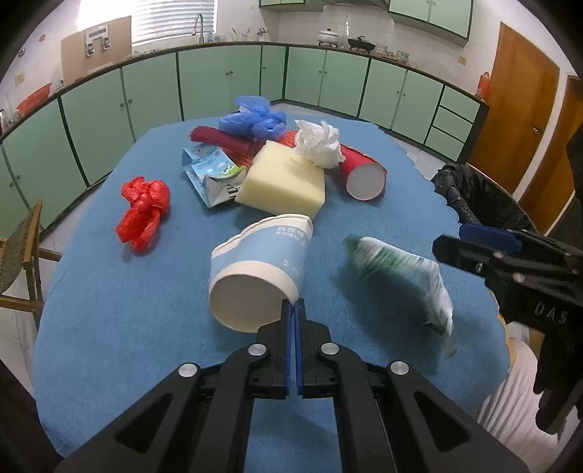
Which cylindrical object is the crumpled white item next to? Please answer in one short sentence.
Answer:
The crumpled white item is next to the dark red roll.
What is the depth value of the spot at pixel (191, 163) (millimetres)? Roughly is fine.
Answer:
252mm
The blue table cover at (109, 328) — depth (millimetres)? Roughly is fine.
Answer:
133mm
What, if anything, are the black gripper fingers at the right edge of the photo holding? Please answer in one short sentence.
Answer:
The black fingers at the right do not appear to be holding anything.
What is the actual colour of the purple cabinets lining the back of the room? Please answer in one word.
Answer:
Green
